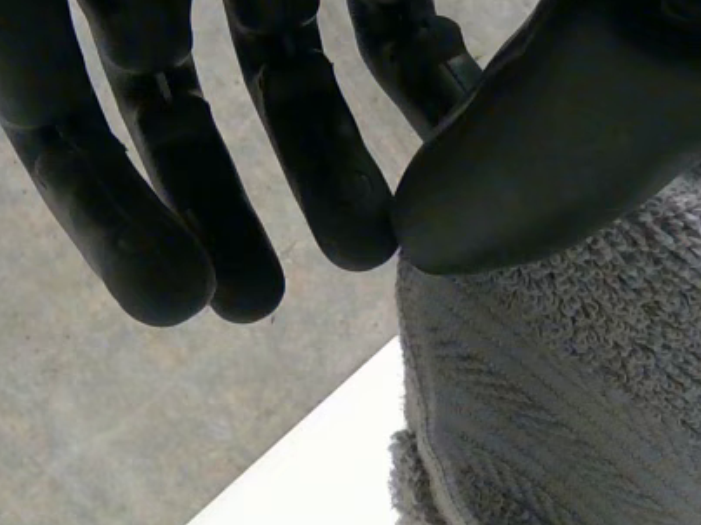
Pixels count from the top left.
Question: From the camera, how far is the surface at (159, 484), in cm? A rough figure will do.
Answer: Roughly 67cm from the viewpoint.

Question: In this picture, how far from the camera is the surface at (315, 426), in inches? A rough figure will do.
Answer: Its depth is about 26in.

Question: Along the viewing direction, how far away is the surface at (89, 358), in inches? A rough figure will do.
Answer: Its depth is about 26in.

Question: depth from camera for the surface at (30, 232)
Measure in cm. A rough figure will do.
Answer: The depth is 65cm.

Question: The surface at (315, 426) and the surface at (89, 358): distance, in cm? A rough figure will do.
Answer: Roughly 23cm in a straight line.

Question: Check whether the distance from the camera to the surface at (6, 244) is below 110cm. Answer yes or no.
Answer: yes

